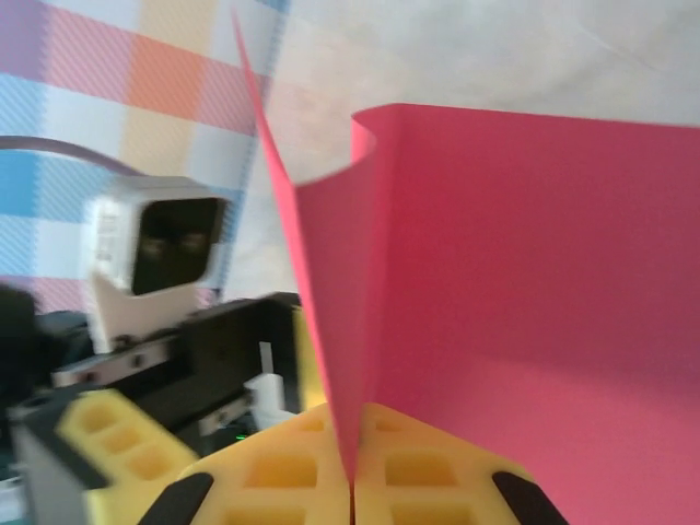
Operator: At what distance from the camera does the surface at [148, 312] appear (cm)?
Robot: 19.0 centimeters.
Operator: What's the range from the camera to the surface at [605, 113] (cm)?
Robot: 17.8 centimeters.
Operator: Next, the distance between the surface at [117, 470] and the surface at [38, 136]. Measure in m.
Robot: 0.578 meters.
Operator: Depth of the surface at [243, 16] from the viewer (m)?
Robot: 0.576 meters.
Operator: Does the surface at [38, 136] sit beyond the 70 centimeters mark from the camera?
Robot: No.
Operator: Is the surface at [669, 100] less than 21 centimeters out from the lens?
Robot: Yes.
